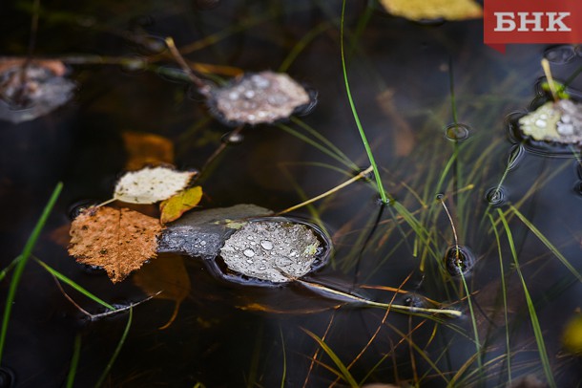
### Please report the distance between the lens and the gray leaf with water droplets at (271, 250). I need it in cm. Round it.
The camera is 39 cm from the gray leaf with water droplets at (271, 250).

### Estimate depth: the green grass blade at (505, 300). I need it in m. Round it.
Its depth is about 0.38 m.

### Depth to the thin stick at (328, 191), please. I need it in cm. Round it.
The camera is 43 cm from the thin stick at (328, 191).

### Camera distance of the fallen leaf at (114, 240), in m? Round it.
Depth: 0.40 m.

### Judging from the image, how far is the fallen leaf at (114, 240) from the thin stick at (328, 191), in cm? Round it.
The distance is about 11 cm.

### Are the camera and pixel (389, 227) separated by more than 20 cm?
Yes

